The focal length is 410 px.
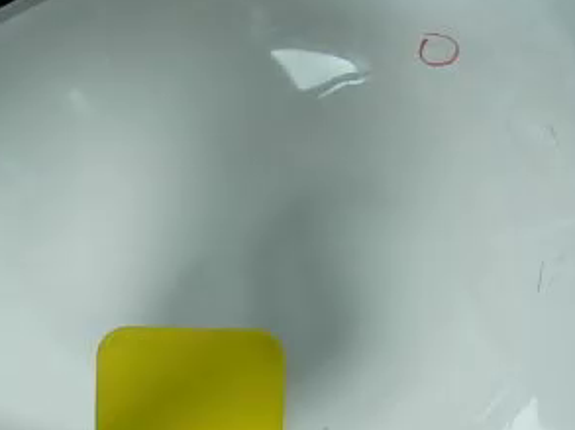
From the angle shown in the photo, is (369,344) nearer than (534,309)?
Yes

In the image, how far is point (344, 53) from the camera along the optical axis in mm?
240

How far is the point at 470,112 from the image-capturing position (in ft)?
0.834

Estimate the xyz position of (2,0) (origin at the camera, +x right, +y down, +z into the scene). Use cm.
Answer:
(-17.2, -16.1, 20.6)

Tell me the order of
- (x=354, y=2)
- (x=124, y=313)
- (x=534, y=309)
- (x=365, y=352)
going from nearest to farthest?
(x=124, y=313)
(x=365, y=352)
(x=534, y=309)
(x=354, y=2)

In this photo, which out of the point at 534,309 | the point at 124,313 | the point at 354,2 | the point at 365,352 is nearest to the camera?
the point at 124,313

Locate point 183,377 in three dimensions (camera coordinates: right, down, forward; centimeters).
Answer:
(-2.4, 3.8, 8.8)

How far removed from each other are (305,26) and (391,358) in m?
0.194

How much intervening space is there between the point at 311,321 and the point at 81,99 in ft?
0.523

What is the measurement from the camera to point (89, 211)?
17.4cm

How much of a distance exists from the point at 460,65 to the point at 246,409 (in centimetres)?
27.4

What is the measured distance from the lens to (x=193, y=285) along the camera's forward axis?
0.574 feet

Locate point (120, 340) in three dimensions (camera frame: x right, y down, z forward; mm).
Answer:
(-39, 29, 87)

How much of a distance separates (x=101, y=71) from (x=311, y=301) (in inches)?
6.32

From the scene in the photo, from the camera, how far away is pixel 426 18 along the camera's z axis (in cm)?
27.7

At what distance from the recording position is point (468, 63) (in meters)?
0.272

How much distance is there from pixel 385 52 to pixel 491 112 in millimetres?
84

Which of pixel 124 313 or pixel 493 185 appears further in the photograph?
pixel 493 185

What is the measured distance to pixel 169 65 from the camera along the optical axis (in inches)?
8.23

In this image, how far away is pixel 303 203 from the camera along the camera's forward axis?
0.658 ft

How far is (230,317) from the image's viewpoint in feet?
0.574

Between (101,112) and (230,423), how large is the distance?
0.546ft

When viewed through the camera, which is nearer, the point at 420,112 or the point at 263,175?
the point at 263,175
